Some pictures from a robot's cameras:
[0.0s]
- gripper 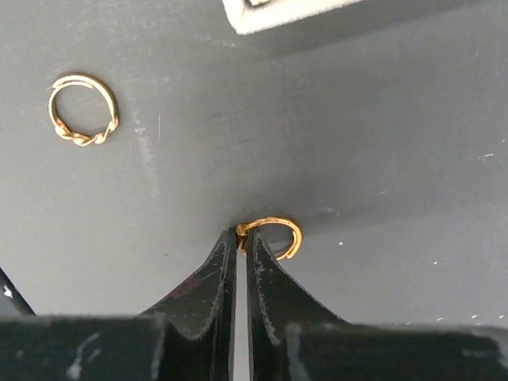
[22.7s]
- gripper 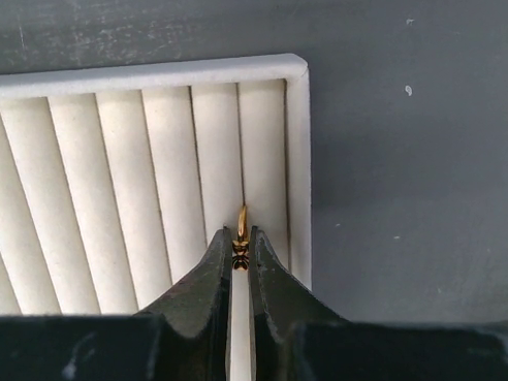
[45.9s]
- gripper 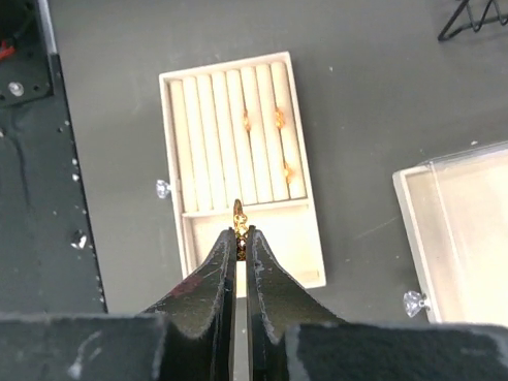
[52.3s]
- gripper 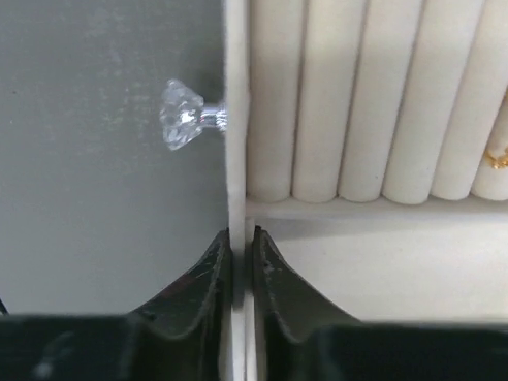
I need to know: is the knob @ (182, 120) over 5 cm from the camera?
Yes
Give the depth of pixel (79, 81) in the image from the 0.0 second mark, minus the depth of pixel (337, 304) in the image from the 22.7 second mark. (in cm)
-6.9 cm
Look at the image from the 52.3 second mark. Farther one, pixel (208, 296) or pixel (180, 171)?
Pixel (180, 171)
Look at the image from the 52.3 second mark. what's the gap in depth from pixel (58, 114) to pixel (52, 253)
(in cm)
Approx. 3.1 cm
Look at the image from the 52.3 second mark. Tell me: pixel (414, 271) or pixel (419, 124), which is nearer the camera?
Pixel (419, 124)
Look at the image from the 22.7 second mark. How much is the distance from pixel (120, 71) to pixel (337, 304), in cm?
Approx. 13.5 cm
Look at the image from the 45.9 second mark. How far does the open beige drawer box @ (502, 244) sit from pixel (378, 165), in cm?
Approx. 12.8 cm
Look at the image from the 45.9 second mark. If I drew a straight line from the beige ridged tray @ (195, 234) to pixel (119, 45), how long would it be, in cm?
Approx. 22.5 cm
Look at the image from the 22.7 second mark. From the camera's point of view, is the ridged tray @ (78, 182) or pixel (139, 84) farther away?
The ridged tray @ (78, 182)
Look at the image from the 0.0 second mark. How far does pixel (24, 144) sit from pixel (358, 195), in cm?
Approx. 11.3 cm
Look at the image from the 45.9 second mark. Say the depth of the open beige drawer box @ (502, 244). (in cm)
Approx. 34.7 cm
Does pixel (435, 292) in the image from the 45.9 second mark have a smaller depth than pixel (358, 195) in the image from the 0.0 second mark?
No
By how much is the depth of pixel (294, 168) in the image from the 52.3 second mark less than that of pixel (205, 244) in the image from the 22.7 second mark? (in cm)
2.2 cm
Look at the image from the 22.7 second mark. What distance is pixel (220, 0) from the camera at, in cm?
Approx. 13.3 cm
